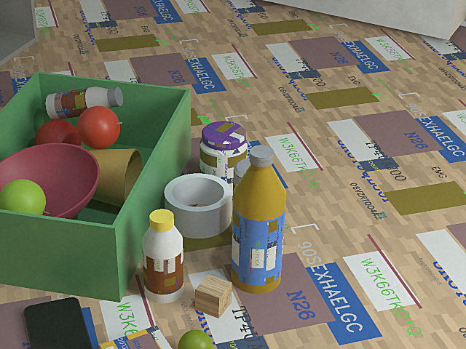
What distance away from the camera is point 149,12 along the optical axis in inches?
75.09

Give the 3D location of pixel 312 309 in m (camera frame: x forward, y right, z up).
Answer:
(1.088, 0.102, -0.175)

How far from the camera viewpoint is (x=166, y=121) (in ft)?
4.51

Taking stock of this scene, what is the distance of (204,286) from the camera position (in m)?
1.07

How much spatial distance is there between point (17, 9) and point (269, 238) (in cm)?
93.1

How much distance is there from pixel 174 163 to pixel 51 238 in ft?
0.96

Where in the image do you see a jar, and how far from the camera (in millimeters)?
(222, 149), 1244 millimeters

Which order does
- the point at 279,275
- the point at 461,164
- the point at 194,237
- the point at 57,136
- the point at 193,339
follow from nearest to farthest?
the point at 193,339, the point at 279,275, the point at 194,237, the point at 57,136, the point at 461,164

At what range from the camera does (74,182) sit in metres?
1.22

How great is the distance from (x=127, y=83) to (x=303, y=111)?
351 millimetres

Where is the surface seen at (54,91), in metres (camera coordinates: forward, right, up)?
(1.386, -0.293, 0.136)

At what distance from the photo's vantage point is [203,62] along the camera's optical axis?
66.81 inches

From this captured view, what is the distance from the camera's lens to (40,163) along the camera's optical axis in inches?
48.50

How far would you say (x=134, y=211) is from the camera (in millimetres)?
1101

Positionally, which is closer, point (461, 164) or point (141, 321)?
point (141, 321)

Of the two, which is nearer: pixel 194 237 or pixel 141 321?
pixel 141 321

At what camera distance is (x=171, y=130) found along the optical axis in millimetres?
1246

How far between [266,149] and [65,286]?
32.1cm
